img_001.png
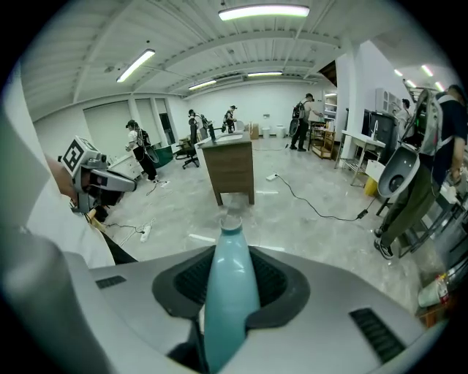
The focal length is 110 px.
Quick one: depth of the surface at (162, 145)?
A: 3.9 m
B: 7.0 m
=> A: 3.9 m
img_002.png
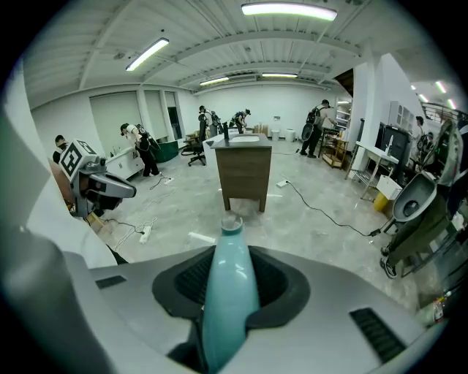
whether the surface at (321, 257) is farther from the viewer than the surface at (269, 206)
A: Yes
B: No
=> B: No
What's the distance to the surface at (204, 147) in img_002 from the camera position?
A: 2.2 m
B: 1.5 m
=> A: 2.2 m
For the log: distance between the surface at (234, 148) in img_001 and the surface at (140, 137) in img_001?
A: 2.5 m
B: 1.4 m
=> A: 2.5 m
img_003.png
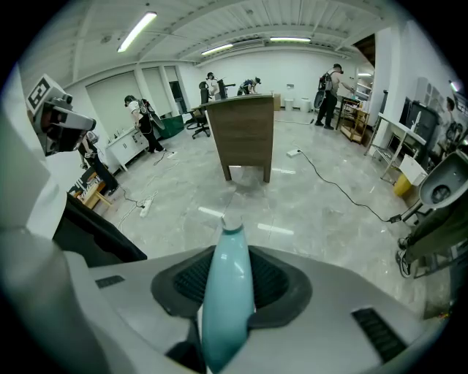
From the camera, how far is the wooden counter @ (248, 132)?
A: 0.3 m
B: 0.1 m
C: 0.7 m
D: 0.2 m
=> C: 0.7 m
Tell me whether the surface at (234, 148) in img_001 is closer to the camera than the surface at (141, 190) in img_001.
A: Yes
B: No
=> A: Yes
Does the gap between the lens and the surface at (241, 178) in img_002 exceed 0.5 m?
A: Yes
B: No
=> A: Yes
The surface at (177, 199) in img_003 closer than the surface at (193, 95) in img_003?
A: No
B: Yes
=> B: Yes
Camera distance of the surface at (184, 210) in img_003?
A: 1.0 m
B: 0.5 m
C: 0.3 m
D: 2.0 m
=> A: 1.0 m
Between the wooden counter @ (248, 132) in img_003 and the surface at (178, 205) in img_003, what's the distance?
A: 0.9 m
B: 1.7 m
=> A: 0.9 m
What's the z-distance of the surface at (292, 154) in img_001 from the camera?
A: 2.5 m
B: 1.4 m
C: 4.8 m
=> A: 2.5 m
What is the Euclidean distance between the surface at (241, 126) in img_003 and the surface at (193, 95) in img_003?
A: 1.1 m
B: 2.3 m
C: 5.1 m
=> C: 5.1 m
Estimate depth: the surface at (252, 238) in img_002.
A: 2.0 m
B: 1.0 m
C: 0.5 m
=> B: 1.0 m
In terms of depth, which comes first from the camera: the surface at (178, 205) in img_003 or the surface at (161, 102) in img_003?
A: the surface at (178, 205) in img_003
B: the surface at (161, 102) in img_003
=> A: the surface at (178, 205) in img_003
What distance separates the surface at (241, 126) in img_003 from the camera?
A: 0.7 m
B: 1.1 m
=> A: 0.7 m
